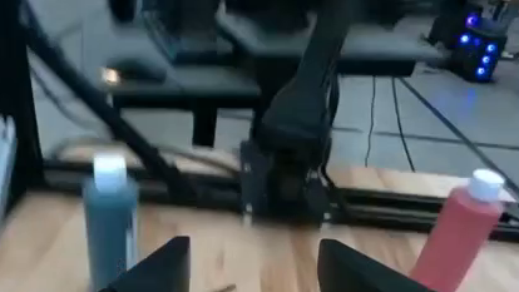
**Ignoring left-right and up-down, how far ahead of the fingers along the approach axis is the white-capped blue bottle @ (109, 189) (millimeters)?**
228 millimeters.

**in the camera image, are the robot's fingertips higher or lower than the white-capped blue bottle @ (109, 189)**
Lower.

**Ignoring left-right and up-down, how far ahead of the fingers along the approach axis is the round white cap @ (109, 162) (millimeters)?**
239 millimeters.

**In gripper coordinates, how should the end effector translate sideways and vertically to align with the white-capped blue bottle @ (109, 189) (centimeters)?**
Left 10.2 centimeters, down 7.1 centimeters.

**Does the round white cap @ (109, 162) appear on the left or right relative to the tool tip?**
Left.

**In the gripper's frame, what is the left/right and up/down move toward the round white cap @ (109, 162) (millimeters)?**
Left 103 millimeters, down 50 millimeters.

